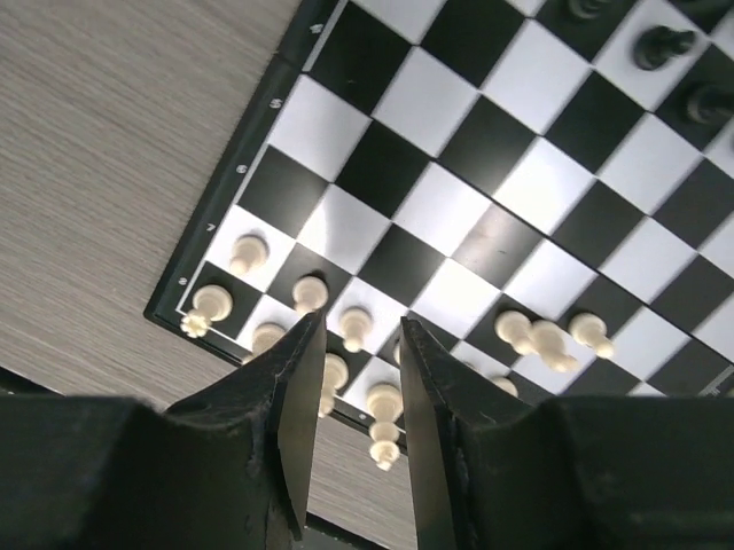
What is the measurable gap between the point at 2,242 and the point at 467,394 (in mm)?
253

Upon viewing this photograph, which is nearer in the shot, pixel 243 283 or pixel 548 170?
pixel 548 170

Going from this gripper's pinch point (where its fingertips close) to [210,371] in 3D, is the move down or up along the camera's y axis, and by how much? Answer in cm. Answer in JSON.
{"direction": "down", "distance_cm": 3.7}

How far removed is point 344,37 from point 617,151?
0.401 feet

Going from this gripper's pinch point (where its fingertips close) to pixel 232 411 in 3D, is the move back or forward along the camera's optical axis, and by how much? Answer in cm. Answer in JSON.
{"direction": "back", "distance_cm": 7.7}

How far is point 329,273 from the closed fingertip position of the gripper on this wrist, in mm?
67

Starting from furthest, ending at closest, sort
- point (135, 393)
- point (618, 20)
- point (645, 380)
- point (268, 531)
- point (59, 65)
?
point (135, 393) → point (645, 380) → point (59, 65) → point (618, 20) → point (268, 531)

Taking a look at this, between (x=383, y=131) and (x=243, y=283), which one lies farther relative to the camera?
(x=243, y=283)

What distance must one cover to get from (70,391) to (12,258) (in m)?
0.083

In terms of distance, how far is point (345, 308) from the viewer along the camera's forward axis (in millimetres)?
218

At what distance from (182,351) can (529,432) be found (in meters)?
0.241

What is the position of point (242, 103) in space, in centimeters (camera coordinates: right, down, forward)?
(-5.6, -7.6, 20.0)

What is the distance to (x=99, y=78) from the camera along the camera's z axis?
0.197 m

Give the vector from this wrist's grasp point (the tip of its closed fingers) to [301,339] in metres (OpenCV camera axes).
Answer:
(-0.015, -0.001, -0.030)

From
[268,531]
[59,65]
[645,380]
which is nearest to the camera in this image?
[268,531]

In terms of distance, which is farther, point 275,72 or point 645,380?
point 645,380

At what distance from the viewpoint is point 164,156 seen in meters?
0.209

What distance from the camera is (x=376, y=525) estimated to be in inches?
11.72

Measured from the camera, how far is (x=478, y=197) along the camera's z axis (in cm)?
19.6

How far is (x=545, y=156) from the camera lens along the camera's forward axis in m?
0.189

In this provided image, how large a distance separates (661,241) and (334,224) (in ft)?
0.487

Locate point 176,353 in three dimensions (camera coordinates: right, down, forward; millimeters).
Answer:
(-107, 44, 249)

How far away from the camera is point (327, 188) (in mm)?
197

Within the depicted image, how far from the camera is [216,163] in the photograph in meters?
0.210

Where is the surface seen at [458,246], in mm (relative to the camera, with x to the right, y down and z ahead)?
(41, -13, 205)

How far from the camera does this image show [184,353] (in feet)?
0.818
